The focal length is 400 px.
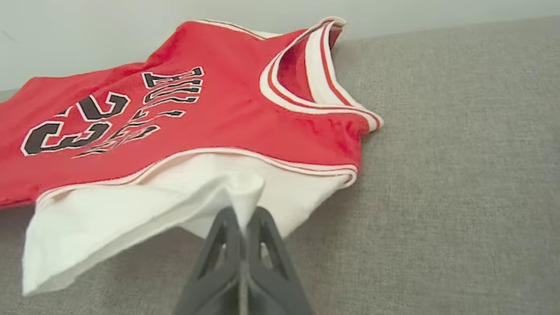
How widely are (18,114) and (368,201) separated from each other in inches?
14.54

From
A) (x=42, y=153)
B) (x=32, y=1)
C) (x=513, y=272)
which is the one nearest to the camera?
(x=513, y=272)

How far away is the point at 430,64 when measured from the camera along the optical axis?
29.6 cm

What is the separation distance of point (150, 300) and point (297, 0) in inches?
16.14

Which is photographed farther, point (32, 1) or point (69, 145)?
point (32, 1)

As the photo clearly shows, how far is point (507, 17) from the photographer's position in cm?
45.7

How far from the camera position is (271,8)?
50.7cm

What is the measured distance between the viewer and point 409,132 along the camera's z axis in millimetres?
240

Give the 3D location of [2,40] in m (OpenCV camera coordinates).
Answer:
(-0.471, -0.199, 0.637)

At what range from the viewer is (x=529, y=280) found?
16.4cm

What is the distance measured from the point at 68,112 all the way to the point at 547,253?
0.381m

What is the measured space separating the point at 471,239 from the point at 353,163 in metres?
0.069

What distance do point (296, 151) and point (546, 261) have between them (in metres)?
0.127

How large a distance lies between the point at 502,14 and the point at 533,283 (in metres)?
0.390

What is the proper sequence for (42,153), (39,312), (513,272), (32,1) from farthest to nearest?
1. (32,1)
2. (42,153)
3. (39,312)
4. (513,272)

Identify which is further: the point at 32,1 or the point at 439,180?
the point at 32,1

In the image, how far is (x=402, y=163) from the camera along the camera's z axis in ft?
0.732

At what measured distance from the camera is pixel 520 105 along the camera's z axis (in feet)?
0.783

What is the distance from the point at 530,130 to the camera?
8.74 inches

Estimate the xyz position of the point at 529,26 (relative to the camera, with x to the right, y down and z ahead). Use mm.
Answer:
(194, -101, 316)

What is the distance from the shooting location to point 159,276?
20.4 cm

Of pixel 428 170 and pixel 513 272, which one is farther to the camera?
pixel 428 170

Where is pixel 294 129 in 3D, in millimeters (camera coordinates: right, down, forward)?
(9, -17, 249)
